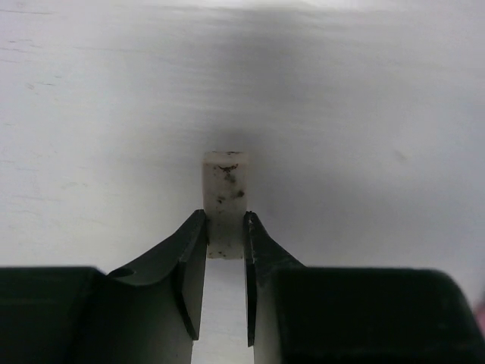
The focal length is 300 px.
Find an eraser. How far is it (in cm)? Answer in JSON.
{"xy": [224, 168], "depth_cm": 13.4}
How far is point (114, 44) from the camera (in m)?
0.126
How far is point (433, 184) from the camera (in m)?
0.146
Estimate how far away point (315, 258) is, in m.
0.175
